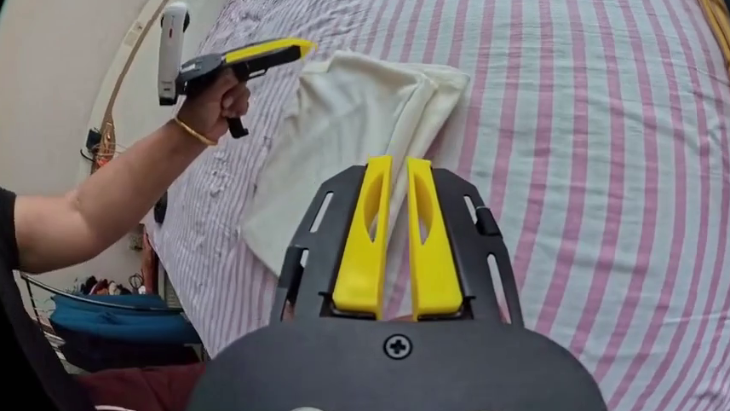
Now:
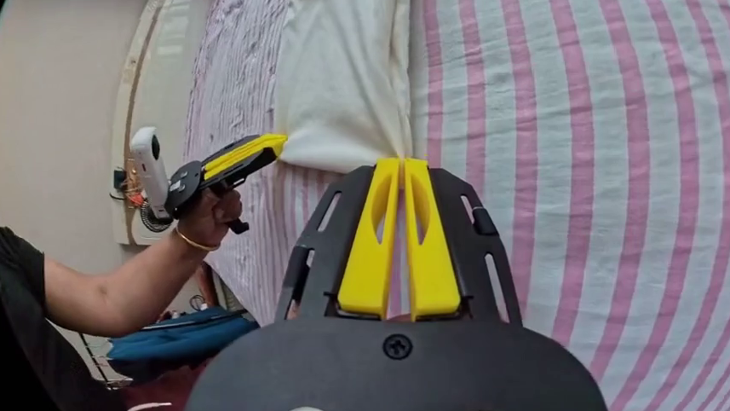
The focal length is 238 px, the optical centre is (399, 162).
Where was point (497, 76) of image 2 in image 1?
hidden
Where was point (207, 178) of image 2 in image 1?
moved
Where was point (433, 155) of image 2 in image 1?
hidden
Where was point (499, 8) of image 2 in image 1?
hidden
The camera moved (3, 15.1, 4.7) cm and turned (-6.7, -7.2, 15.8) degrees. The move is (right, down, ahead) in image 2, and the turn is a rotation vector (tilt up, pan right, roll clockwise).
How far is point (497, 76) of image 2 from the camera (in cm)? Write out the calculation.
Same point in image 1: hidden, so can't triangulate
Estimated depth ≈ 15.4 cm
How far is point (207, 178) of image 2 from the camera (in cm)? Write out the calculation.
Same point in image 1: it moved, so can't triangulate
Estimated depth ≈ 22.6 cm
